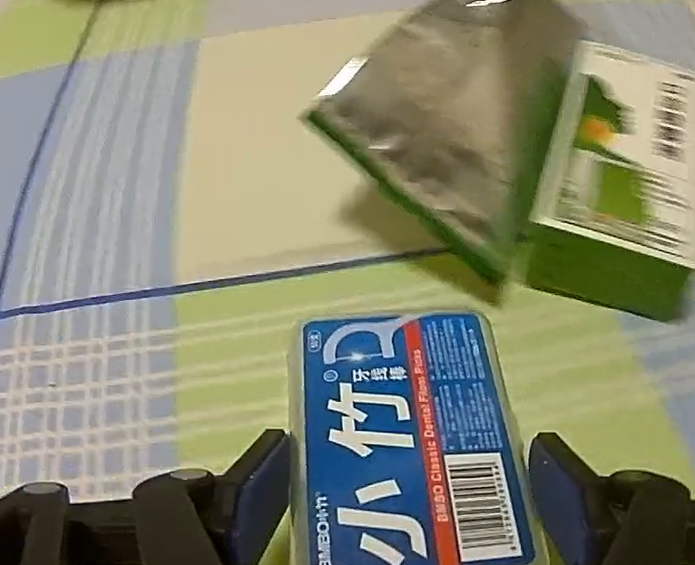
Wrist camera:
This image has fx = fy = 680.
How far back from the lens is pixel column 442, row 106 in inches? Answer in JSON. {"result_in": 8.6}
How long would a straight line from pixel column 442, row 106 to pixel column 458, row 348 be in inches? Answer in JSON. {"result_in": 3.9}
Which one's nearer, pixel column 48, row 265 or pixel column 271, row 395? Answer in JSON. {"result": "pixel column 271, row 395"}
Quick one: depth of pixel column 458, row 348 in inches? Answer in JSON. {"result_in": 6.1}
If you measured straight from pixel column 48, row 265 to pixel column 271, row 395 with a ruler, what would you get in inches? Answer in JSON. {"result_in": 4.2}
